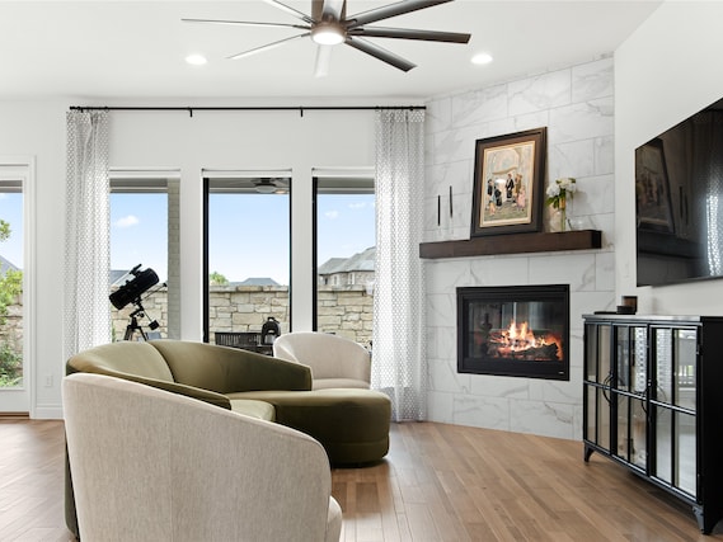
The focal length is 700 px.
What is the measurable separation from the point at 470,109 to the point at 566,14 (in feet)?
5.41

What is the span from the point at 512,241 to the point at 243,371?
2.33 metres

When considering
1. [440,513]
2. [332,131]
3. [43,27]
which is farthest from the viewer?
[332,131]

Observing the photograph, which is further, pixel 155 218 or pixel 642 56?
pixel 155 218

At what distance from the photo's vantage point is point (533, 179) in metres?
5.59

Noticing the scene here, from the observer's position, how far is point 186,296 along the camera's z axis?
6412mm

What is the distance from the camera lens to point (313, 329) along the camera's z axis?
6.42m

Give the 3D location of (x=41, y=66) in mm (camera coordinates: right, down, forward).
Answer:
(-2513, -1606, 5563)

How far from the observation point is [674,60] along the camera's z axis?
4159 millimetres

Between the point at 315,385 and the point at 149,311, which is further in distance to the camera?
the point at 149,311

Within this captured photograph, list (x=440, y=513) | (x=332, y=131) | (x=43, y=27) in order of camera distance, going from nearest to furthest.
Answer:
(x=440, y=513)
(x=43, y=27)
(x=332, y=131)

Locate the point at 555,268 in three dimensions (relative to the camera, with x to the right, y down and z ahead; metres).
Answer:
(1.53, -0.02, 5.52)

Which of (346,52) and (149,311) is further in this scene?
(149,311)

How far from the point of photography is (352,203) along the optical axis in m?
6.61

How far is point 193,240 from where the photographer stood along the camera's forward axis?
644 cm

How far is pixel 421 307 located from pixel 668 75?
2.82m

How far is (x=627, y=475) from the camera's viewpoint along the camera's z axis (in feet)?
13.3

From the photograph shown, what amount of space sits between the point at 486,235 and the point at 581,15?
6.32ft

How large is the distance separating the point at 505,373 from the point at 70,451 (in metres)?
4.29

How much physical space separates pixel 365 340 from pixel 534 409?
5.68 feet

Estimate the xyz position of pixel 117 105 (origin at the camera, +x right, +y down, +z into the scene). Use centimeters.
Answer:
(-223, -151, 647)

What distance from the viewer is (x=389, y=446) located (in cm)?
484

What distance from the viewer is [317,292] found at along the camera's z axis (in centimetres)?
652
